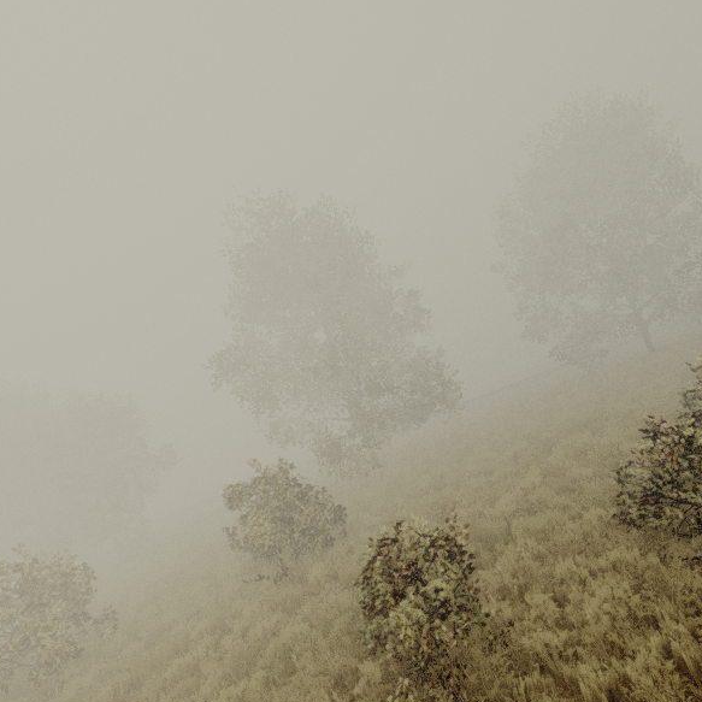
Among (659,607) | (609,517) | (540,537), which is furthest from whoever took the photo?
(540,537)

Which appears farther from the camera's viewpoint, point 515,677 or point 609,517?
point 609,517

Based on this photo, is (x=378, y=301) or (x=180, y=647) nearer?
(x=180, y=647)

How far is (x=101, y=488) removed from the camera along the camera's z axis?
91.1 feet

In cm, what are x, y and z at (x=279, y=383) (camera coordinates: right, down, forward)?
(-418, 196, 2291)

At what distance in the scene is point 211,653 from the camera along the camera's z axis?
27.1 ft

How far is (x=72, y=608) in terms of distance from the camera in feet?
39.5

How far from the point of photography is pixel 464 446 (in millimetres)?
20010

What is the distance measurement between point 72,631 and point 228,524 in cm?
1104

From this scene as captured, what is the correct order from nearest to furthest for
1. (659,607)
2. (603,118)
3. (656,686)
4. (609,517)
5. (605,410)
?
(656,686)
(659,607)
(609,517)
(605,410)
(603,118)

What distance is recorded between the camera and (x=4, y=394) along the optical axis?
104 feet

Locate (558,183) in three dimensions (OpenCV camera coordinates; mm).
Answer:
(14998, -12049, 27901)

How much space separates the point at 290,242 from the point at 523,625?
73.1 feet

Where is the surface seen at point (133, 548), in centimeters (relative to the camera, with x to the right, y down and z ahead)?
(-1550, 1411, 2738)

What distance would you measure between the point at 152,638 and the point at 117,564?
17.7 metres

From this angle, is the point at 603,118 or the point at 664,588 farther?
the point at 603,118

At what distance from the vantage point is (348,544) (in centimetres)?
1202

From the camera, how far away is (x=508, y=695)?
4.74 meters

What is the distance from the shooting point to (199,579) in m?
14.0

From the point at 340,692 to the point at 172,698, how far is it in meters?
3.60

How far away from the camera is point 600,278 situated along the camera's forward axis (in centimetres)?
2702

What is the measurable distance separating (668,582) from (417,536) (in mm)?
3427
